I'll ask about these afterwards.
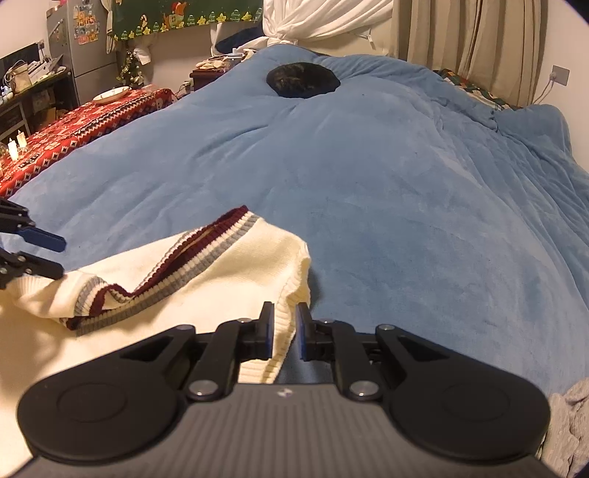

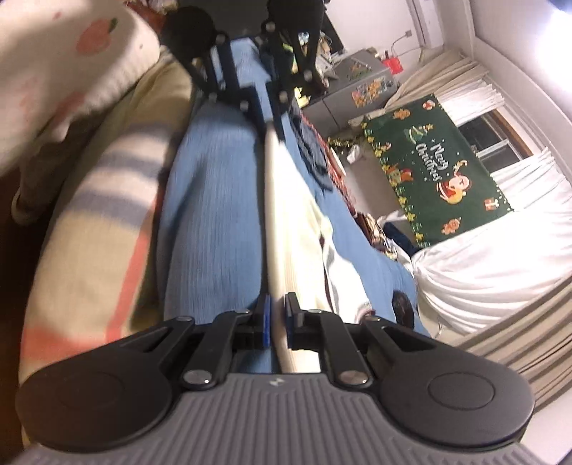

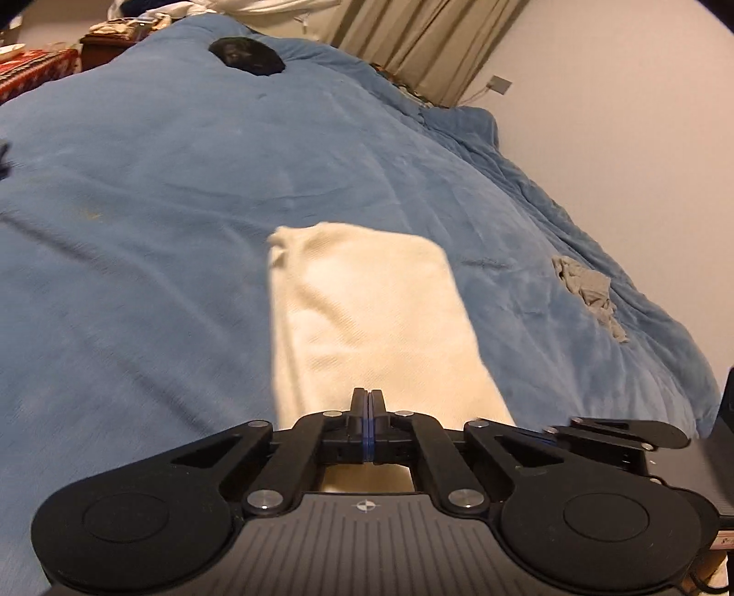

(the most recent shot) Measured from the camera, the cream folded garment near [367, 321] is 7.2 inches away.
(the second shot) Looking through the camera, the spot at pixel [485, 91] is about 76.5 inches away.
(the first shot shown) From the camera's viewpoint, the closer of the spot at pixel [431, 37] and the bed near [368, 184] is the bed near [368, 184].
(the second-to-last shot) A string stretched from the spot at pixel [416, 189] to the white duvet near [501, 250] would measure 37.0 inches.
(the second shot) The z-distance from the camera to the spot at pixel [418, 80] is 94.1 inches.
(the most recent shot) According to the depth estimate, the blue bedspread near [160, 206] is 8.5 inches from the camera.
